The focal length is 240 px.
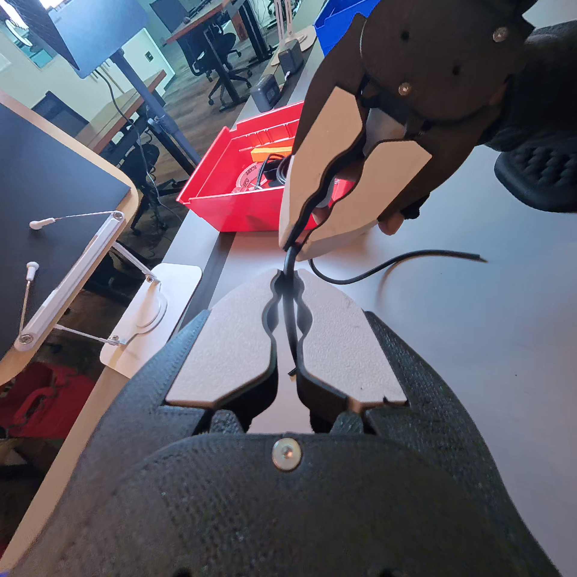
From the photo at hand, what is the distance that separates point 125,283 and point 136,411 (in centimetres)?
221.5

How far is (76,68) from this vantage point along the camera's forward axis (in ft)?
1.39

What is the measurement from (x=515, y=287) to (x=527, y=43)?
20.0 cm

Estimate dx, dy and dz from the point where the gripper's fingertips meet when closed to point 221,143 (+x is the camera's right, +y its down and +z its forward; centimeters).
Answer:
(-14.1, -29.3, 36.1)

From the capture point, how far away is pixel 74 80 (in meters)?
3.62

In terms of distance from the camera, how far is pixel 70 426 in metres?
1.34

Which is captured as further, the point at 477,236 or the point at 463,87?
the point at 477,236

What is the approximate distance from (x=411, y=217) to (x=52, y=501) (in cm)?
59.2

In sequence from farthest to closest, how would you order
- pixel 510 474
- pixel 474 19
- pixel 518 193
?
pixel 518 193, pixel 510 474, pixel 474 19

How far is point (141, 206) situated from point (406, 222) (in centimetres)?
251.5

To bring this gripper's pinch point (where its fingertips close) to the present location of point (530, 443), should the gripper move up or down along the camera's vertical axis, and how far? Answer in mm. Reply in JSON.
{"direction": "down", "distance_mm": 134}

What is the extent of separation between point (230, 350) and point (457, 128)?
0.15 meters

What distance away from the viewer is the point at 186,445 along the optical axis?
5.1cm

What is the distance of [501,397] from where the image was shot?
0.703 feet

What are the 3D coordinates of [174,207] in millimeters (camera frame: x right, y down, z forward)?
(-1072, -759, 2276)

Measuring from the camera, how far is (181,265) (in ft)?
1.67

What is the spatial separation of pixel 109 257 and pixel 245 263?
204.5 cm

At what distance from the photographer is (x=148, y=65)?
4565 millimetres

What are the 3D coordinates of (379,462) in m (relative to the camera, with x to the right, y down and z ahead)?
(0.018, 0.035, 0.049)

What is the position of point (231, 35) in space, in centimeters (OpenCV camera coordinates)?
(-65.1, -290.5, 278.1)

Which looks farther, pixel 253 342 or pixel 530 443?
pixel 530 443

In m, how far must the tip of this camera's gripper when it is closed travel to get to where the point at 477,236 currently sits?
0.28

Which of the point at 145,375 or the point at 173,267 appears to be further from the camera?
the point at 173,267

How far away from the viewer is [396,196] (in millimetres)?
134

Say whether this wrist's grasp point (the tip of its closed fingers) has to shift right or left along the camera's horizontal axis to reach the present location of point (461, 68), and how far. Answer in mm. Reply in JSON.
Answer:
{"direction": "right", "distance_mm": 83}

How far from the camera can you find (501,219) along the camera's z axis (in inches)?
11.32

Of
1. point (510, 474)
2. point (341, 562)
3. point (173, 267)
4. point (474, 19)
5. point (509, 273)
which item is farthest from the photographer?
point (173, 267)
